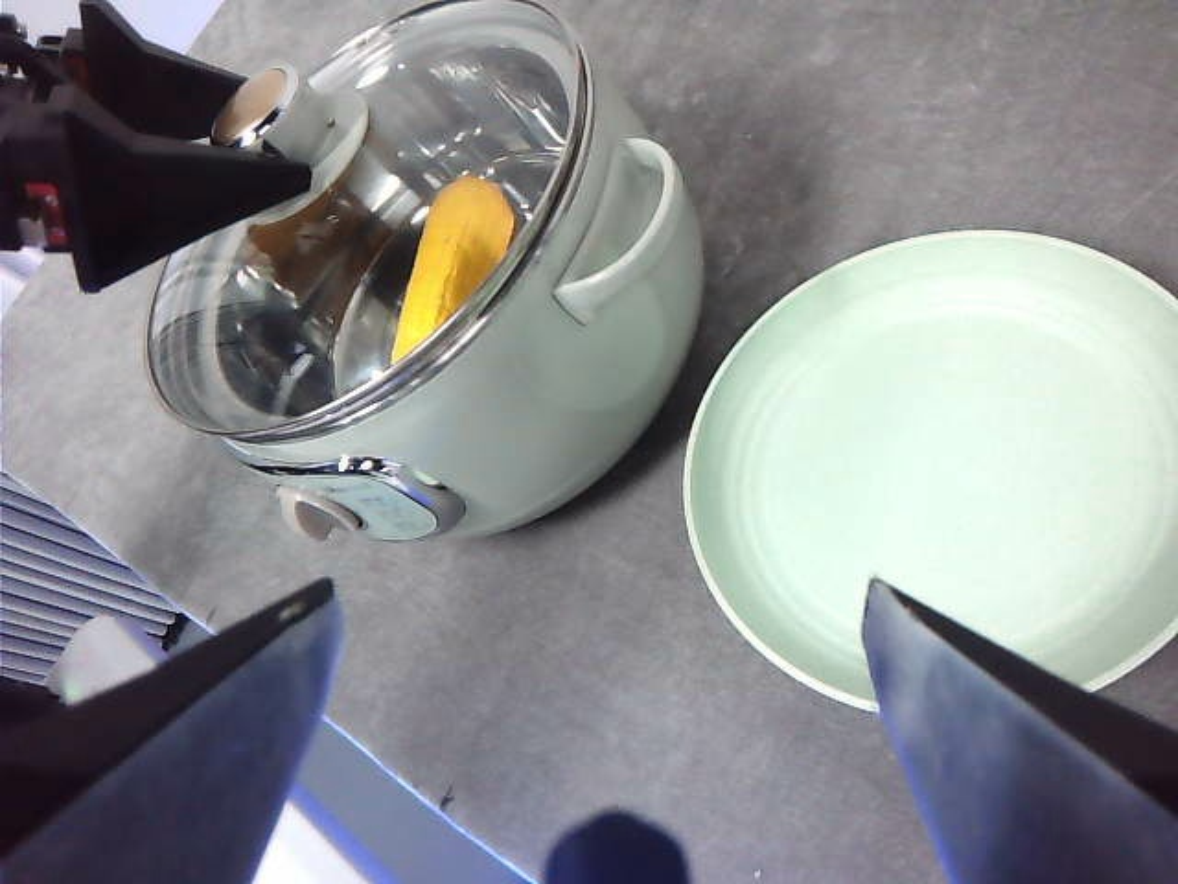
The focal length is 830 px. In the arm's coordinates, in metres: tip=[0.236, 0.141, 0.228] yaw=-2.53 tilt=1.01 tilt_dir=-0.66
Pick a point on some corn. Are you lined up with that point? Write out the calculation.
Corn: pixel (457, 258)
Where the gripper would land if lowered vertically: (854, 811)
Gap right in the image ≈ -0.135 m
Gap up in the image ≈ 0.244 m
Image right, in the arm's axes = (cos(yaw), sin(yaw)) = (cos(-2.53), sin(-2.53)) = (-0.819, -0.574)
Image up, in the arm's axes = (-sin(yaw), cos(yaw)) = (0.574, -0.819)
Move = gap right × image right + gap up × image up = -0.135 × (-0.819, -0.574) + 0.244 × (0.574, -0.819) = (0.251, -0.122) m
Target = tip + move = (0.236, 0.141) + (0.251, -0.122) = (0.487, 0.019) m
Distance to move = √(0.251² + (-0.122)²) = 0.279 m
Lined up (within 0.02 m)? 0.279 ≥ 0.02, so no
